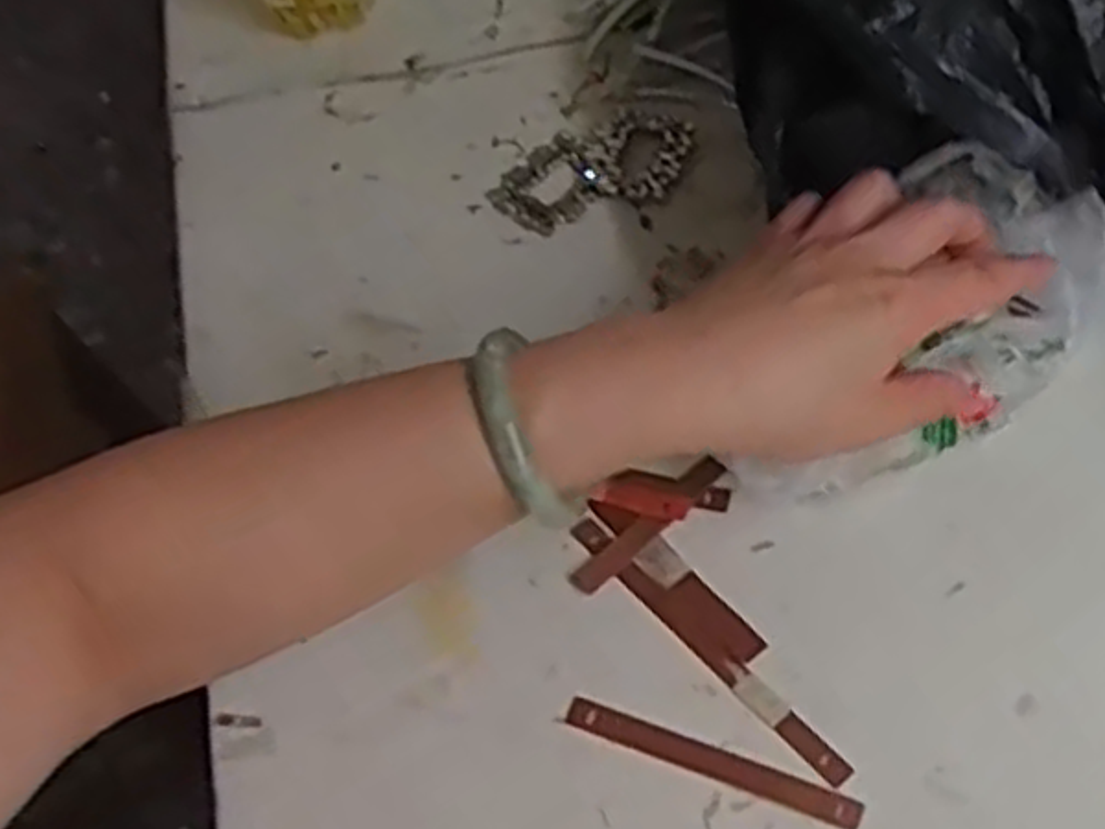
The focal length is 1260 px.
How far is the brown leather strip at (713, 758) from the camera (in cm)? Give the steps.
Endpoints: (567, 708), (862, 819)
Physical size ≈ 11.0 cm
Size in pixels = √((862 − 567)² + (819 − 708)²) = 315 px
Distance from the camera = focal length × physical size ÷ size in pixels = 1260 × 11.0 ÷ 315 = 44.0 cm
